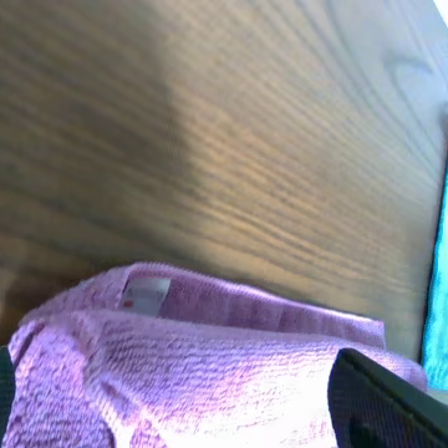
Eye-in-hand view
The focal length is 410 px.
Prompt: the white tag less than 3 centimeters from the end effector fingertips
Answer yes or no.
Response: no

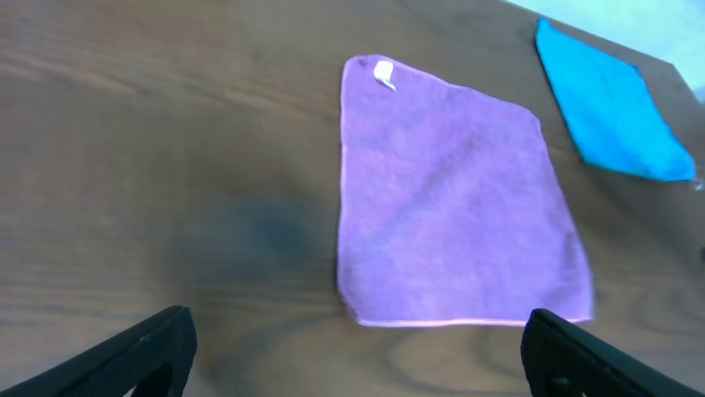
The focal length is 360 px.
Prompt: the purple cloth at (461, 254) less than 40 centimeters from the end effector fingertips
Answer yes or no.
Response: yes

